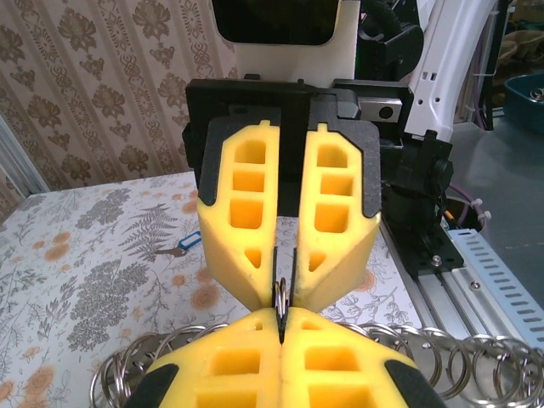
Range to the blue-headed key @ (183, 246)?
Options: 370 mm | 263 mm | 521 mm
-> 521 mm
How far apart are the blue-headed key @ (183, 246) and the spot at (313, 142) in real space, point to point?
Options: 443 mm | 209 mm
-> 443 mm
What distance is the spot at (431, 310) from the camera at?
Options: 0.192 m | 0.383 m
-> 0.383 m
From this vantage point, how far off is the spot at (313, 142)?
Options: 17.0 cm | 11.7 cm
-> 11.7 cm
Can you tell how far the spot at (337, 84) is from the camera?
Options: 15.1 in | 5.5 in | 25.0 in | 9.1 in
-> 5.5 in
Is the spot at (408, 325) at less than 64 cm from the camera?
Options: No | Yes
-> Yes
